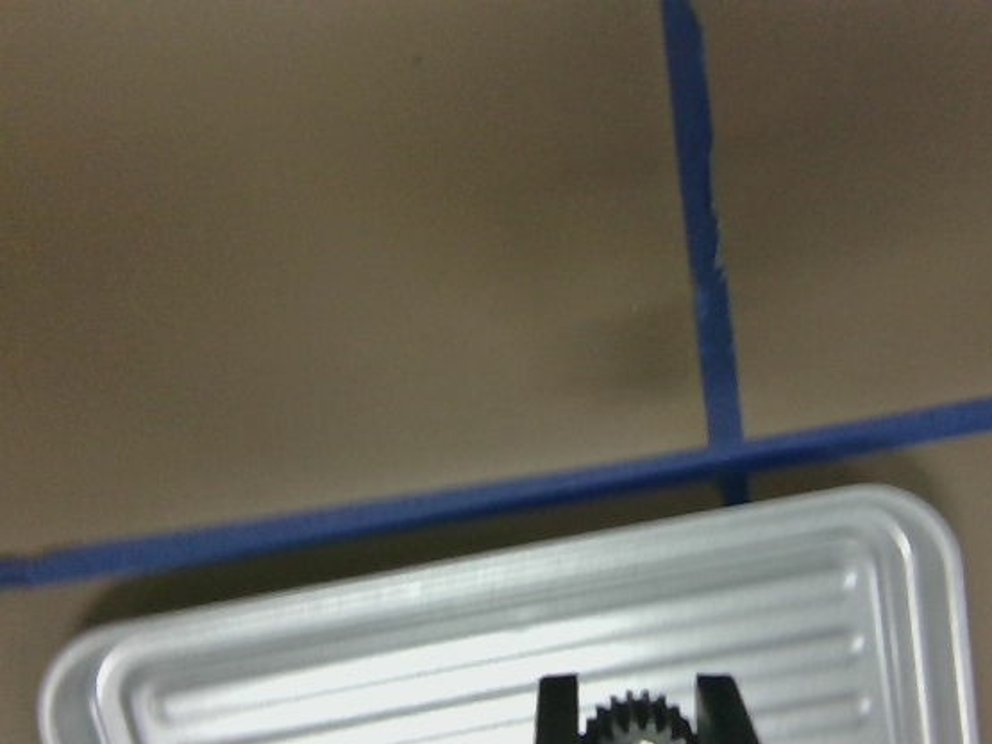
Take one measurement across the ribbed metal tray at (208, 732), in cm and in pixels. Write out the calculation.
Actual size ≈ 26.4 cm
Edges: (41, 727), (965, 644)
Apparent size = √((965 - 41)² + (727 - 644)²) = 928 px
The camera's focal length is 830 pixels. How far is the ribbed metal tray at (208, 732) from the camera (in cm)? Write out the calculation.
Distance from the camera = focal length × actual size / apparent size = 830 × 26.4 / 928 = 23.6 cm
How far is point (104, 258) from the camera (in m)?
0.223
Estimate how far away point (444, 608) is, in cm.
23.8
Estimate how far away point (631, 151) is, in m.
0.221
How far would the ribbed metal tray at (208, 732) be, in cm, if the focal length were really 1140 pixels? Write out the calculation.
Distance from the camera = focal length × actual size / apparent size = 1140 × 26.4 / 928 = 32.4 cm
